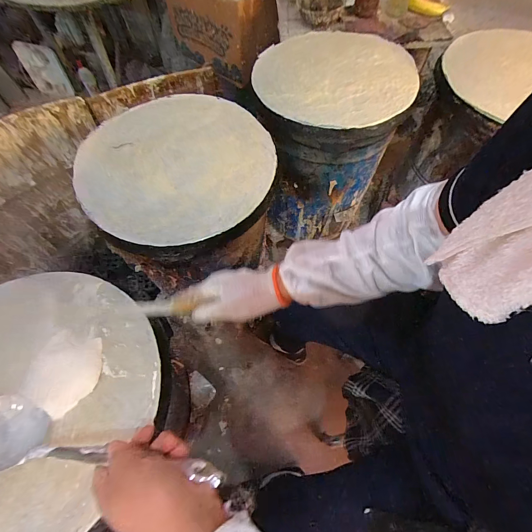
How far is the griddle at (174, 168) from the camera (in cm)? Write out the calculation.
Edge pixels: (72, 177), (275, 177)
Actual size: about 40.2 cm
Size in pixels = 275 - 72 = 203 px
Focal length: about 300 px
Distance from the camera = focal length * actual size / size in pixels = 300 * 40.2 / 203 = 59.4 cm
